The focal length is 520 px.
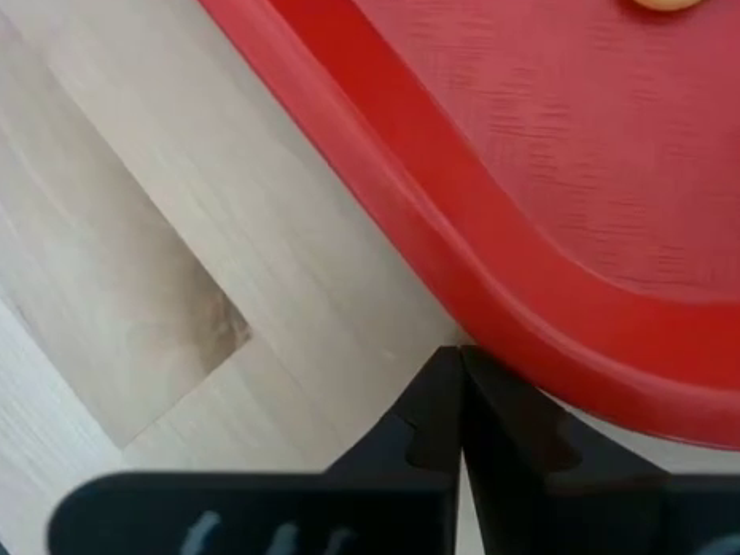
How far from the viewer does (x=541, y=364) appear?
8.9cm

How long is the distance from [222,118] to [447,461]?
0.284ft

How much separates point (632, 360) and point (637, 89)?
54 mm

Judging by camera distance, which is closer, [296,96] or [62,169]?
[296,96]

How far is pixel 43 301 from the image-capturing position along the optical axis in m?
0.125

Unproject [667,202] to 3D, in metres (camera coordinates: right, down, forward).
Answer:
(0.061, -0.015, 0.100)

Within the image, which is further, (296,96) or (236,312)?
(236,312)

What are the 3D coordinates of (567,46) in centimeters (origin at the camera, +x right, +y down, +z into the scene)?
(4.0, -4.7, 10.1)

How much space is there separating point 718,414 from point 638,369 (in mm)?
15

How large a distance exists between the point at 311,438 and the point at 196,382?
0.095 feet

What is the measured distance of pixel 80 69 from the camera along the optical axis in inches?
4.66

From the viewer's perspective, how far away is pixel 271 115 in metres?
0.110

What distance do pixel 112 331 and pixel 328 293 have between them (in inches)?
2.06

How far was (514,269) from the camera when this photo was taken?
0.094 metres

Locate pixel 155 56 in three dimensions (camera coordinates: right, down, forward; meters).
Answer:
(-0.046, -0.048, 0.114)

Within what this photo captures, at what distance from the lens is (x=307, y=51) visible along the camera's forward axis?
0.288ft

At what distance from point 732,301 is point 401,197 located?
0.073 metres

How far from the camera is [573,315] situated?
0.311ft

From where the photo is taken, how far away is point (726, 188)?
98 mm

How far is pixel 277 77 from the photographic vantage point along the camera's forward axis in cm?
9.0

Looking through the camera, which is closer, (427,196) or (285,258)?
(427,196)
